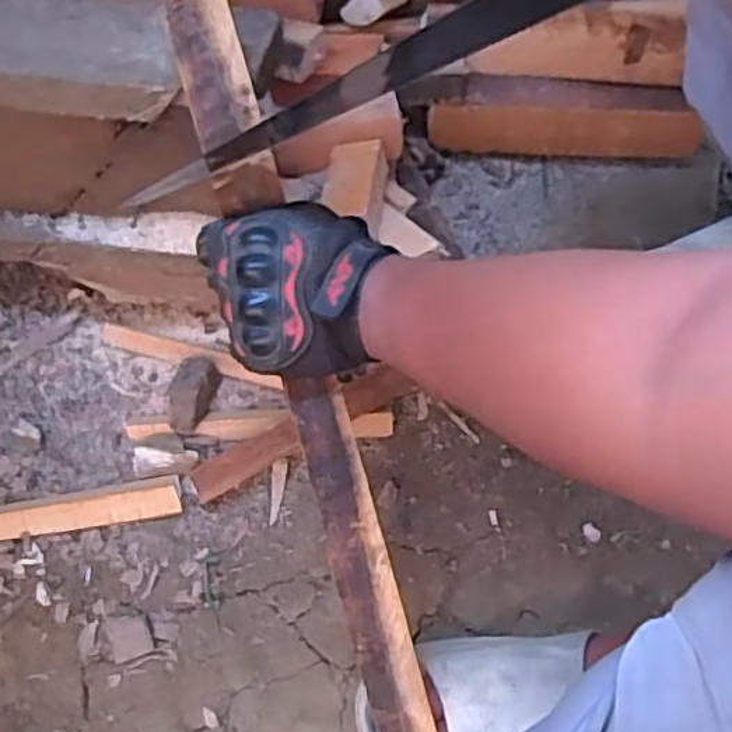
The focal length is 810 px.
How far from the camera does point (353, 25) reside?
0.755m

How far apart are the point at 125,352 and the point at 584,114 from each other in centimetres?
44.9

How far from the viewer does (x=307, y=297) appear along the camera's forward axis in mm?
484

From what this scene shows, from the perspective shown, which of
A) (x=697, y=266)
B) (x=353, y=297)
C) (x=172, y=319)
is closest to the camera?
(x=697, y=266)

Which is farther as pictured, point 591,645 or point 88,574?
point 88,574

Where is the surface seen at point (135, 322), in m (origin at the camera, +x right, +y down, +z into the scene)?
(-0.208, -0.038, 0.722)

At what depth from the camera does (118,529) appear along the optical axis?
64.4cm

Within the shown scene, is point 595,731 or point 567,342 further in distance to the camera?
point 567,342

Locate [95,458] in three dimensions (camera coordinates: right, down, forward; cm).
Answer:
(-23.0, 7.9, 66.9)

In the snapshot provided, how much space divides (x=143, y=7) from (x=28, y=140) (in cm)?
12.7

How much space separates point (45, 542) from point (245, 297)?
1.002 ft

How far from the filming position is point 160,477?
656 millimetres

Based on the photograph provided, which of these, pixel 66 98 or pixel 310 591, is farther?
pixel 310 591

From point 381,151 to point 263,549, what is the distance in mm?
334

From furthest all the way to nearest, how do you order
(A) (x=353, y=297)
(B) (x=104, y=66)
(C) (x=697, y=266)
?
(B) (x=104, y=66) > (A) (x=353, y=297) > (C) (x=697, y=266)

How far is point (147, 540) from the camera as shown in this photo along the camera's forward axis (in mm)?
641

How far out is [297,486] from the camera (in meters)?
0.666

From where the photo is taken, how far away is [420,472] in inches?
26.47

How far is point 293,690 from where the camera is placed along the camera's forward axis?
0.603 metres

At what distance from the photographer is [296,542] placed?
0.650m

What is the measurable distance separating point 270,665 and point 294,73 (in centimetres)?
49.6

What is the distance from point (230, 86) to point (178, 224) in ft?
0.469

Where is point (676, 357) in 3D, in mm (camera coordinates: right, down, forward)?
(93, -2, 250)
